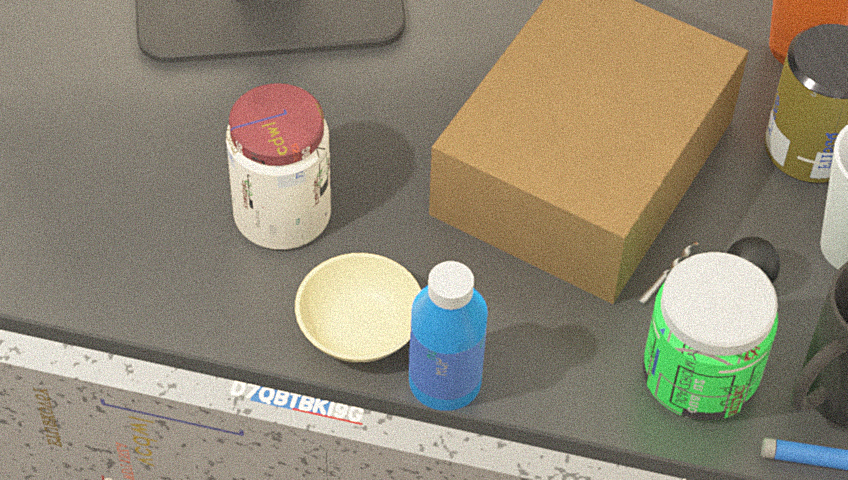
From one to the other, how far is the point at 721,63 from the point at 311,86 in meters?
0.328

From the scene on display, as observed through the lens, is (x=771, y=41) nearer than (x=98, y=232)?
No

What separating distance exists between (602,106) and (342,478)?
45.3 cm

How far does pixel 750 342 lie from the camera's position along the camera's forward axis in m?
1.279

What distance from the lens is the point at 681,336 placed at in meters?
1.287

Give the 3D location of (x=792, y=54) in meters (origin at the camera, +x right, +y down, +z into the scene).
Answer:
(0.274, -0.138, 1.415)

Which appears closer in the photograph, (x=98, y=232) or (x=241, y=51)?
(x=98, y=232)

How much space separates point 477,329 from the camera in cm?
128.8

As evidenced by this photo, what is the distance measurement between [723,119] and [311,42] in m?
0.337

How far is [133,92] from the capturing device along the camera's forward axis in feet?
4.991

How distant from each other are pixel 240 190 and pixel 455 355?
0.214m

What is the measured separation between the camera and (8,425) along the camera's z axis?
1.114m

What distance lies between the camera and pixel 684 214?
57.55 inches

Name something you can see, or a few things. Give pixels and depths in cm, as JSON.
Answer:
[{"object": "box", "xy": [586, 138], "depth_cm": 139.5}, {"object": "bowl", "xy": [357, 306], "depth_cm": 140.0}]

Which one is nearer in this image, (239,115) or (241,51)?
(239,115)

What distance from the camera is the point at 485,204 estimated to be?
4.609ft

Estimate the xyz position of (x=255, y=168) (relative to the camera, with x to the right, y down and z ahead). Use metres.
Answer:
(-0.120, -0.051, 1.355)

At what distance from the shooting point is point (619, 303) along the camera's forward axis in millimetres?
1412
